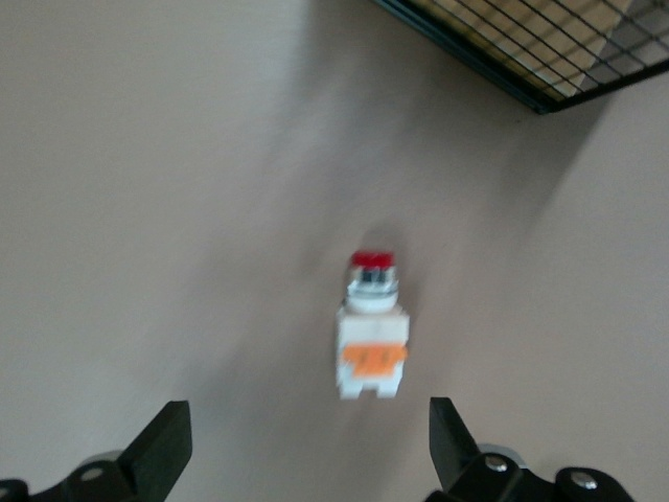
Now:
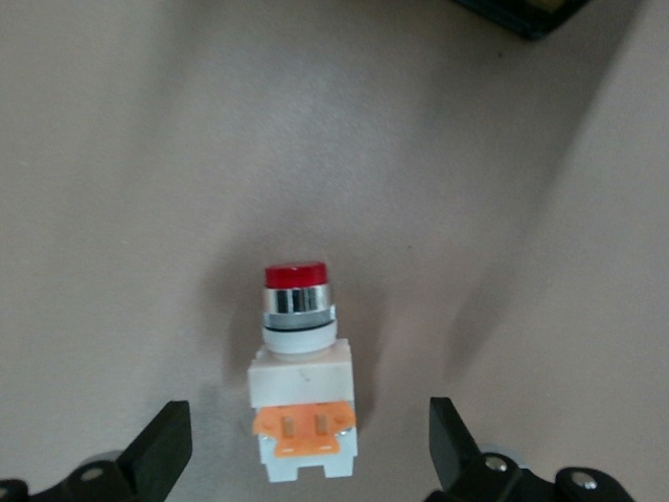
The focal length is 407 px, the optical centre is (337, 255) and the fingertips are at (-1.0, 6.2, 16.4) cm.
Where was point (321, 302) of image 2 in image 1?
[390, 278]
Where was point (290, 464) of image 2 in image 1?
[358, 384]
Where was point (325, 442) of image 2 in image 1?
[384, 370]
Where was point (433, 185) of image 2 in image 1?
[463, 206]
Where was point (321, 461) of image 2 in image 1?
[378, 383]
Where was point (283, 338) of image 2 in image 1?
[363, 298]
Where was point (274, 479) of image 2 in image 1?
[344, 395]
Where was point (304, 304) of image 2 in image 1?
[379, 279]
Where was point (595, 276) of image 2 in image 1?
[565, 275]
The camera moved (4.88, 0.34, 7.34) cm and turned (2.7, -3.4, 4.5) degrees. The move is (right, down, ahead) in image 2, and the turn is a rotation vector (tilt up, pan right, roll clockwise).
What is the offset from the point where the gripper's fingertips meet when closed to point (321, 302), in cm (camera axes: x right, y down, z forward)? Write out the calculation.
In image 1: (390, 278)
Lens distortion: small
Corrected for the turn = (390, 278) rotated by (-2.7, 3.4, -4.5) degrees = (417, 292)
Disparity in x = 417 − 321 = 96 px
Pixels from centre = 417 − 337 = 80 px
Depth = (focal length × move right − pixels from centre × move ahead) / disparity = (407 × 4.88 − 80 × 7.34) / 96 = (1986.16 − 587.2) / 96 = 1398.96 / 96 = 14.6 cm
Right of the camera = (x − centre x) × depth / focal length = (321 − 337) × 14.6 / 407 = -0.6 cm
Down from the camera = (y − centre y) × depth / focal length = (302 − 255) × 14.6 / 407 = 1.7 cm
From the fingertips = (right, down, depth) − fingertips = (-0.6, 1.7, 14.6) − (-1.0, 6.2, 16.4) = (0.4, -4.5, -1.8) cm
Between the fingers? no
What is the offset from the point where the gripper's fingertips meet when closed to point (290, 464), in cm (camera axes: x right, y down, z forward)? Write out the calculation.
In image 1: (358, 384)
Lens distortion: small
Corrected for the turn = (358, 384) rotated by (-2.7, 3.4, -4.5) degrees = (394, 403)
Disparity in x = 394 − 290 = 104 px
Pixels from centre = 394 − 337 = 57 px
Depth = (focal length × move right − pixels from centre × move ahead) / disparity = (407 × 4.88 − 57 × 7.34) / 104 = (1986.16 − 418.38) / 104 = 1567.78 / 104 = 15.1 cm
Right of the camera = (x − centre x) × depth / focal length = (290 − 337) × 15.1 / 407 = -1.7 cm
Down from the camera = (y − centre y) × depth / focal length = (464 − 255) × 15.1 / 407 = 7.8 cm
From the fingertips = (right, down, depth) − fingertips = (-1.7, 7.8, 15.1) − (-1.0, 6.2, 16.4) = (-0.7, 1.6, -1.3) cm
Between the fingers? maybe
